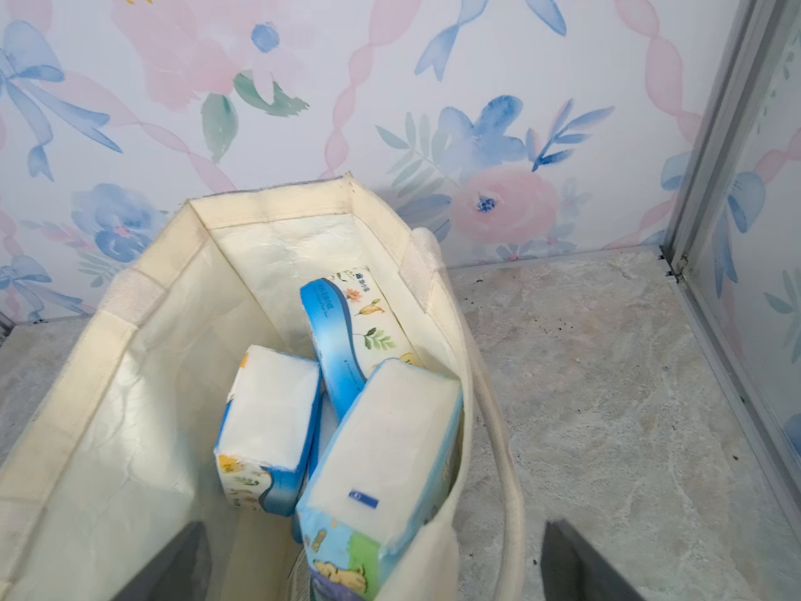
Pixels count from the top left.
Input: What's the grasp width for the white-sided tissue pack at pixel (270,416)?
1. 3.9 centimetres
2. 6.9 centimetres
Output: 2
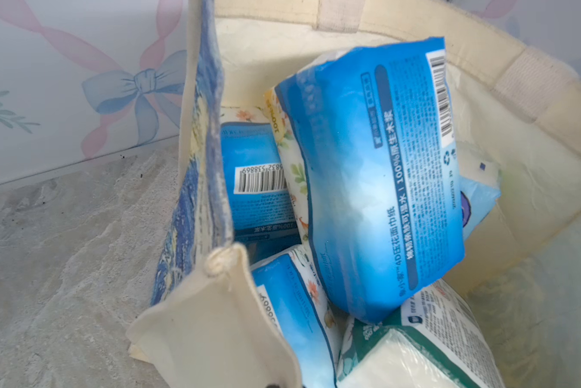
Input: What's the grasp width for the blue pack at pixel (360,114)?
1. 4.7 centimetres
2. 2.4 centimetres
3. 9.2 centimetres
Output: 3
